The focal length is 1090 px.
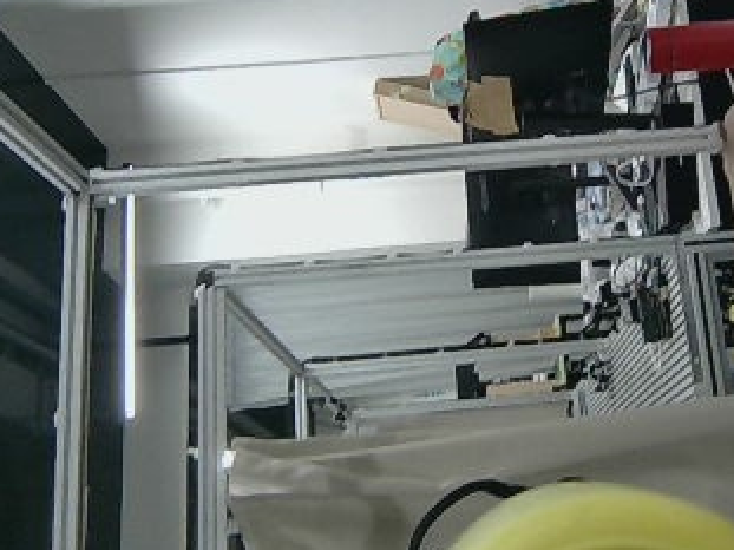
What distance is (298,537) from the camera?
6.757ft

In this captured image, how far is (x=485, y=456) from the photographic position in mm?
2015

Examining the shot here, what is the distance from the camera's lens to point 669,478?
6.439 ft

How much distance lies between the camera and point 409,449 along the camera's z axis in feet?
6.693

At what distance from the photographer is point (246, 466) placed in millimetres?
2079

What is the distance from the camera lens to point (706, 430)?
1.952 meters
